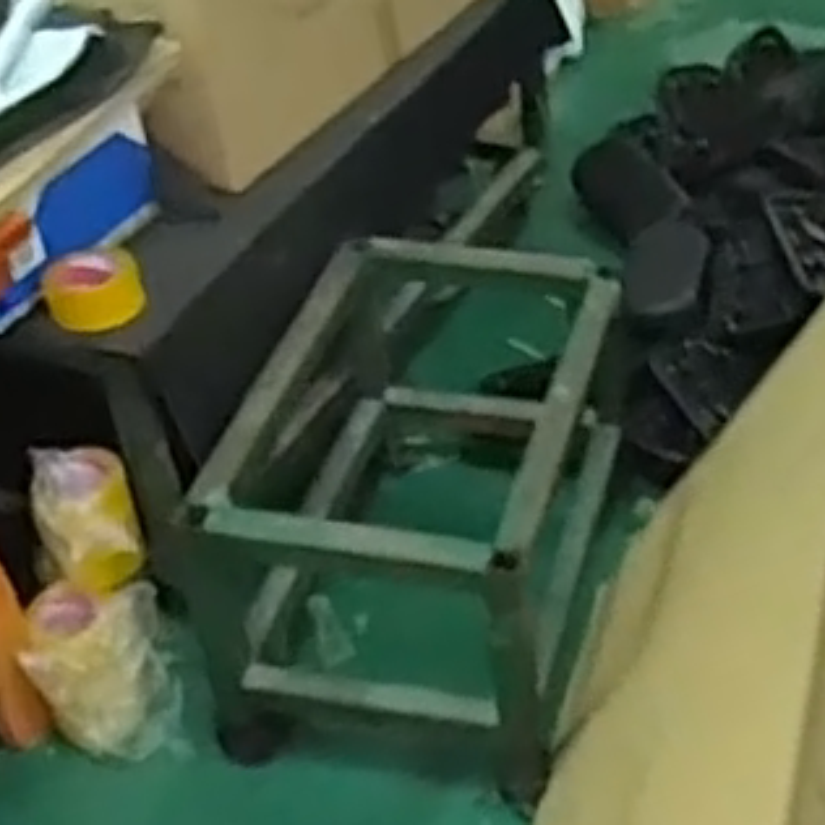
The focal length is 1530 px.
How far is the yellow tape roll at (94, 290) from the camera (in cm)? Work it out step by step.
Edges: (41, 289), (145, 289)
Physical span: about 12.5 cm
Apparent span = 145 - 41 = 104 px
Depth = focal length * physical span / apparent span = 1530 * 12.5 / 104 = 183.9 cm
